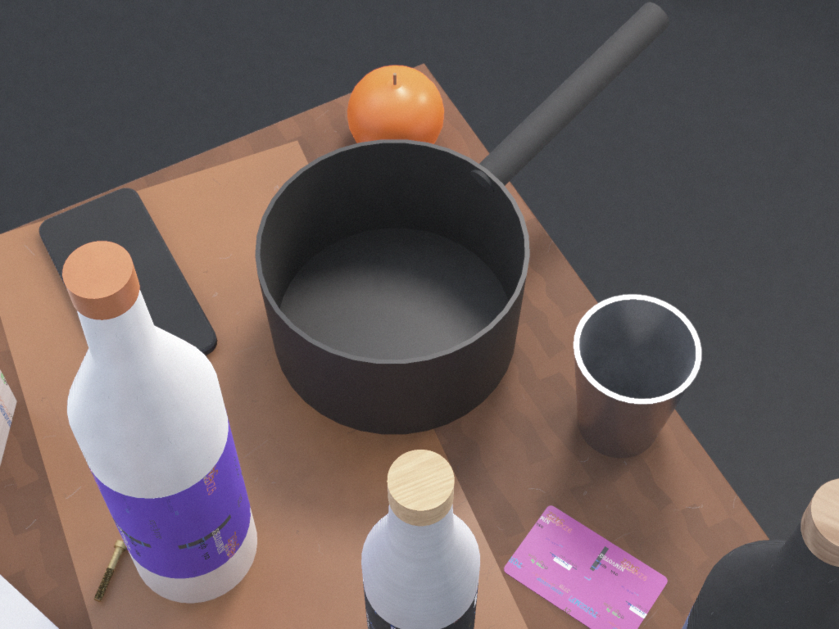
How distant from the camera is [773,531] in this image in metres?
1.822

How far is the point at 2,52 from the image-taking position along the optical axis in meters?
2.285

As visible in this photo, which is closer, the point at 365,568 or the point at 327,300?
the point at 365,568

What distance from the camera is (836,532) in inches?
20.45

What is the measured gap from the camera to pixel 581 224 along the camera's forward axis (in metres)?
2.093

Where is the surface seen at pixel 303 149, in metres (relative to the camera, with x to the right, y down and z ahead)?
(-0.086, -0.122, 1.006)

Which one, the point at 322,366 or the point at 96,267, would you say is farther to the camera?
the point at 322,366

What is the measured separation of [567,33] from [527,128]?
4.850ft

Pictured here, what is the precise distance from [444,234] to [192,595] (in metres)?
0.308

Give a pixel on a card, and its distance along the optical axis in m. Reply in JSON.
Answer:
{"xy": [584, 573], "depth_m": 0.828}

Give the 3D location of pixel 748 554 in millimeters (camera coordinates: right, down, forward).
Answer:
(148, 108, 611)

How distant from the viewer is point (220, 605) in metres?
0.818

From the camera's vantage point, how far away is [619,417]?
2.654 feet

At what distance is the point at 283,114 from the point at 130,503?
1.572 metres

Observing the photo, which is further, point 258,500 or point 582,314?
point 582,314

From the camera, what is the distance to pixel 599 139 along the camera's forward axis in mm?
2184

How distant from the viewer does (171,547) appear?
0.746 meters

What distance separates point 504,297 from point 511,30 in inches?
57.56

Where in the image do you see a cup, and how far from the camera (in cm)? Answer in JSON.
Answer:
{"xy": [631, 366], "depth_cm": 87.4}
